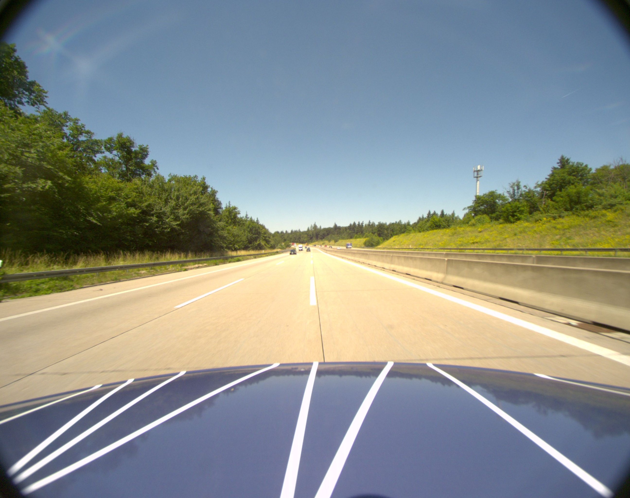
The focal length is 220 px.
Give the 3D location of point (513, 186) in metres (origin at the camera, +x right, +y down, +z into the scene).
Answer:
(54.40, -17.83, 60.93)

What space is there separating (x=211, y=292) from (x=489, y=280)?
32.0ft

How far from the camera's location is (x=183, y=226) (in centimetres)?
2655

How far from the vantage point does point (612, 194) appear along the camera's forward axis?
27.7 m

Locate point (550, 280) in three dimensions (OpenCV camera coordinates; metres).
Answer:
(5.22, 0.64, 4.92)

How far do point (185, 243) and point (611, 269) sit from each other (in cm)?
3177

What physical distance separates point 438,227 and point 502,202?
2123cm

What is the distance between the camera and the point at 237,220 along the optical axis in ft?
245

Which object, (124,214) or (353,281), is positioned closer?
(353,281)

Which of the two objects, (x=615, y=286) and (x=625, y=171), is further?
(x=625, y=171)

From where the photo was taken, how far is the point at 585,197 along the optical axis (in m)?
31.1

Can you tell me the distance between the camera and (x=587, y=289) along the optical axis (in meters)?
4.24

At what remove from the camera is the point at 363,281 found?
34.9 ft

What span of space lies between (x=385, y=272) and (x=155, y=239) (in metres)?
21.3

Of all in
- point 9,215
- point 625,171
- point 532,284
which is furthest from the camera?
point 625,171

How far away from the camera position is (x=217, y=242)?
39553 millimetres

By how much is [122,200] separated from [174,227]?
441 centimetres

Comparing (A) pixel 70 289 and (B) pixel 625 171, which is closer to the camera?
(A) pixel 70 289

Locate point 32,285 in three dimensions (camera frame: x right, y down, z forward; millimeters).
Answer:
(-11944, 1428, 9302)

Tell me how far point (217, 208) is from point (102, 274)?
226 feet

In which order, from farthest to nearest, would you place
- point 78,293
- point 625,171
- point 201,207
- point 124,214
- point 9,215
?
point 625,171 → point 201,207 → point 124,214 → point 9,215 → point 78,293

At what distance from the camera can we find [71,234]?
13546 millimetres

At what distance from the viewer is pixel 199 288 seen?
10148 millimetres
